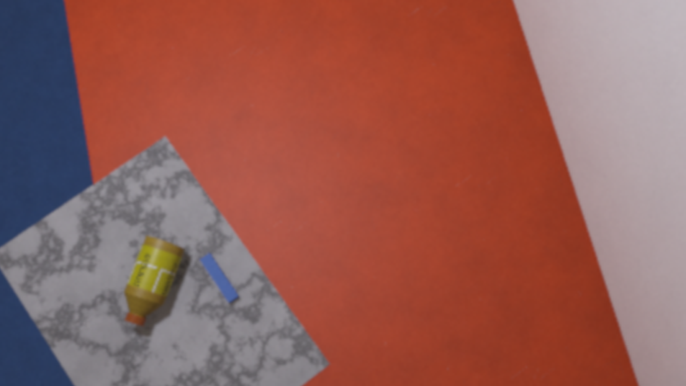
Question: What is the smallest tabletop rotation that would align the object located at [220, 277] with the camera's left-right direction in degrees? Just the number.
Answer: 55

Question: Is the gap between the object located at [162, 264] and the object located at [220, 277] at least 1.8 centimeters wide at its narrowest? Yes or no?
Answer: yes

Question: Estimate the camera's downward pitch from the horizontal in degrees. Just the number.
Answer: 74

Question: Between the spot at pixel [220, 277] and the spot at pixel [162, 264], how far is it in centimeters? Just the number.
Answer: 9.1

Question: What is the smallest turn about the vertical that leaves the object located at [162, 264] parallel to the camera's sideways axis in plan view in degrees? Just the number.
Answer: 72

